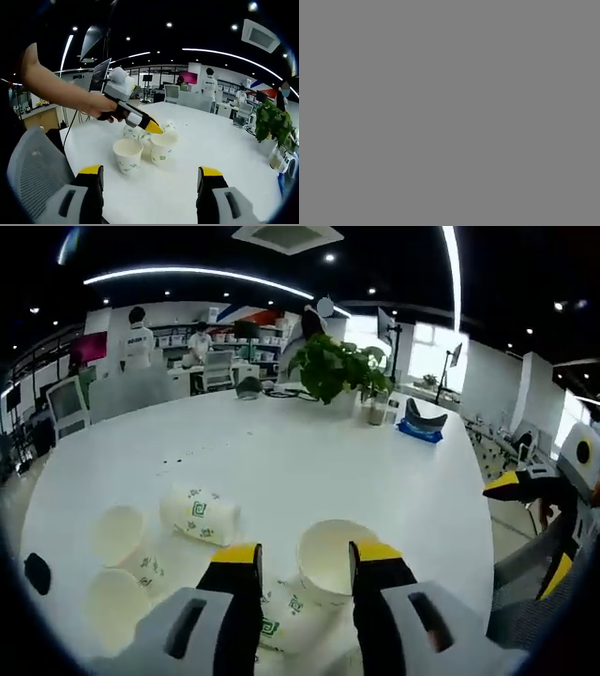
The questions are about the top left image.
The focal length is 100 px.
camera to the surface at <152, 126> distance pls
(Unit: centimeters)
Approximately 26.1cm
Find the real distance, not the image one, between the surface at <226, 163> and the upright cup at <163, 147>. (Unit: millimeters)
Approximately 271mm
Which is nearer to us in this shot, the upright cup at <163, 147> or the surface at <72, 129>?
The upright cup at <163, 147>
